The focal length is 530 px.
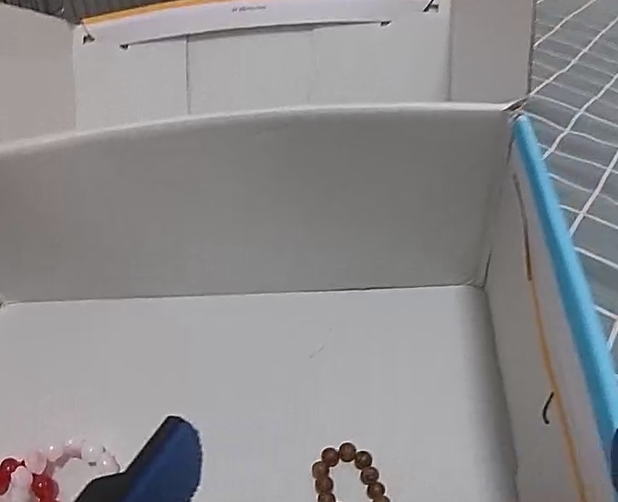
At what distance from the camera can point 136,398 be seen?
0.279 m

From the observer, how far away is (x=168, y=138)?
0.774ft

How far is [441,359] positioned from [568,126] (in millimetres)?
271

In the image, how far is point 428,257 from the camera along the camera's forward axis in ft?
0.928

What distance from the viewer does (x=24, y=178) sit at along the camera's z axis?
0.254 meters

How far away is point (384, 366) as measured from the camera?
0.271 meters

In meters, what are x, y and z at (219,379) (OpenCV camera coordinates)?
(-0.050, 0.068, 0.280)

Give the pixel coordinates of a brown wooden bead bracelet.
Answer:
(353,499)

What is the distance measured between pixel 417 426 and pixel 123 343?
0.178m

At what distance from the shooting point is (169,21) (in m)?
0.440

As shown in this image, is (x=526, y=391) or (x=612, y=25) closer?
(x=526, y=391)

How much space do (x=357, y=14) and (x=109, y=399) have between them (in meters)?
0.354

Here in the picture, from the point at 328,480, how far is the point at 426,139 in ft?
0.531

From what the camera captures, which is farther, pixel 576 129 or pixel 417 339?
pixel 576 129

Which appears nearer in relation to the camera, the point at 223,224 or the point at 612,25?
the point at 223,224

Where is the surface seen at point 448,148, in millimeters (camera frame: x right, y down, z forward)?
(61, -46, 228)

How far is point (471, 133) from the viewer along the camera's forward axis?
22.1cm

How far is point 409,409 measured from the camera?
254mm
